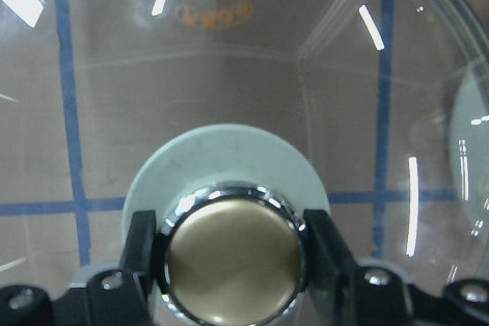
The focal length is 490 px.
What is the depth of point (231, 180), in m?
0.138
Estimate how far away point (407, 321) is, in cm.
9.1
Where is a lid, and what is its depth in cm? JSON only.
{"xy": [80, 57], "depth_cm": 33.5}
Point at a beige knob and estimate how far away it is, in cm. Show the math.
Pixel: (235, 257)
Opposite edges: (166, 263), (301, 263)
Span in the image = 301 − 166 = 135 px
Physical span ≈ 3.7 cm
Distance from the camera = focal length × physical span / span in the image = 490 × 3.7 / 135 = 13.4 cm
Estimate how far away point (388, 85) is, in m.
0.347
